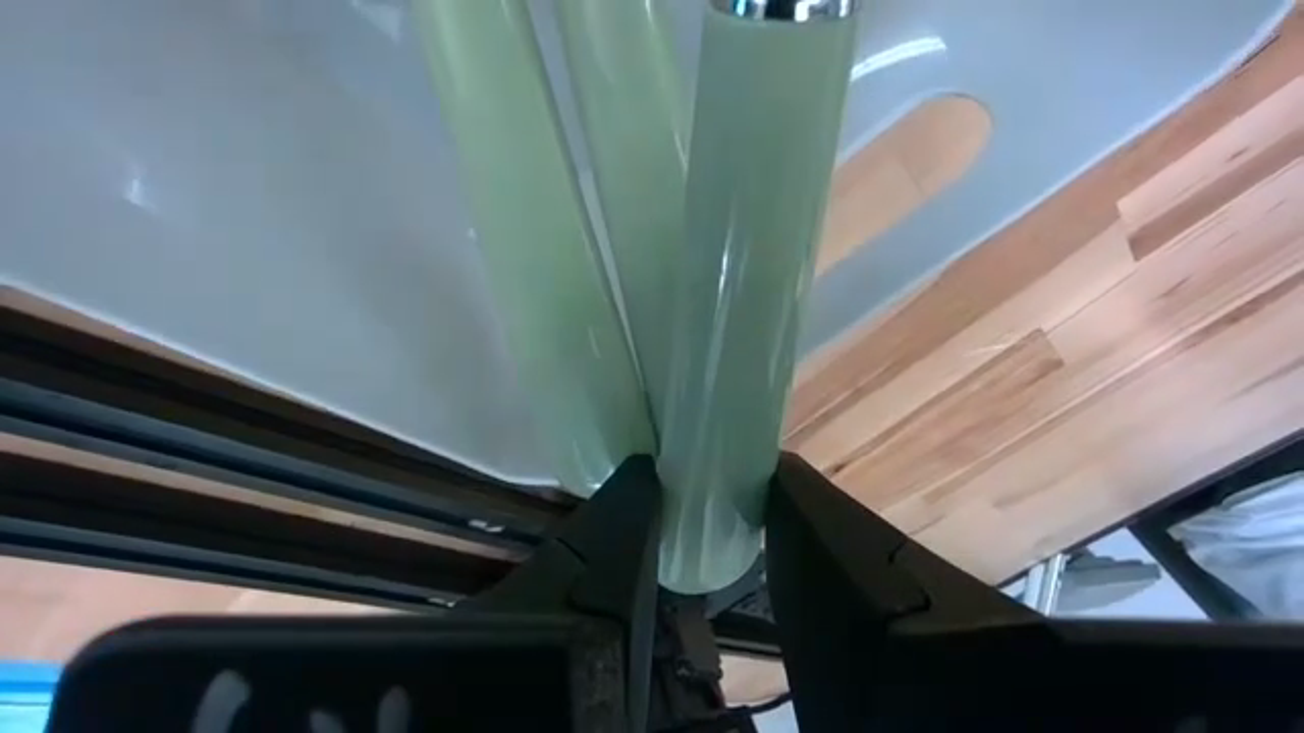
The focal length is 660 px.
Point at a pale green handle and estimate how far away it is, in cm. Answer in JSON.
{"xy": [777, 64], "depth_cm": 6.0}
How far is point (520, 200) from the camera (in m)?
0.093
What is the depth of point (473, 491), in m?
0.236
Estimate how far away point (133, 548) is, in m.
0.199
